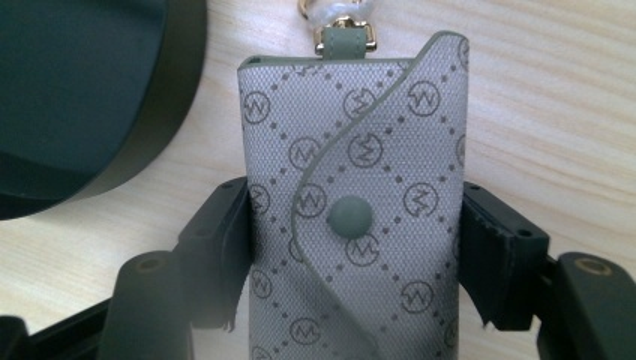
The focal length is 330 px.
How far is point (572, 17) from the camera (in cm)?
11.5
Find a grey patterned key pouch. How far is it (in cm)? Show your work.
Location: (353, 218)
Edge pixels: (251, 195), (461, 195)
Size in pixels = 461 - 251 = 210 px
Physical size ≈ 5.3 cm
Distance from the camera = focal length × physical size / size in pixels = 330 × 5.3 / 210 = 8.3 cm
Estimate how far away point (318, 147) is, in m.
0.078
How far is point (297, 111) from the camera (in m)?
0.078
